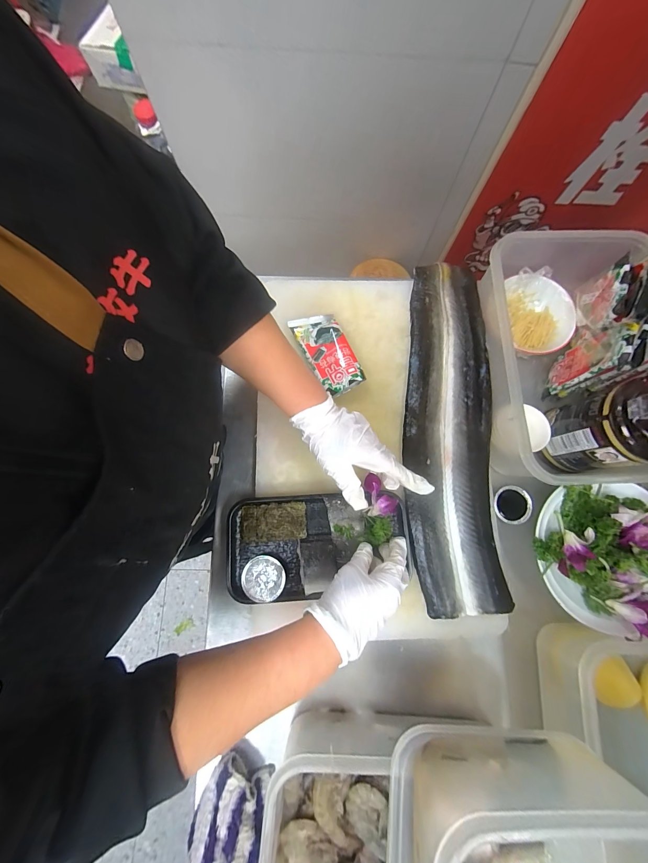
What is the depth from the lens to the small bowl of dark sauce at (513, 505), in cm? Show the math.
Edge pixels: (493, 504), (533, 504)
Physical span parallel to the image plane ≈ 5.9 cm
Span in the image = 533 − 493 = 40 px
Focal length ≈ 310 px
Distance = focal length × physical span ÷ span in the image = 310 × 5.9 ÷ 40 = 45.7 cm
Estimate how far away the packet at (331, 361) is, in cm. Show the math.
Edge pixels: (307, 317), (349, 390)
Physical span parallel to the image plane ≈ 13.0 cm
Span in the image = √((349 − 307)² + (390 − 317)²) = 84 px
Distance = focal length × physical span ÷ span in the image = 310 × 13.0 ÷ 84 = 48.0 cm
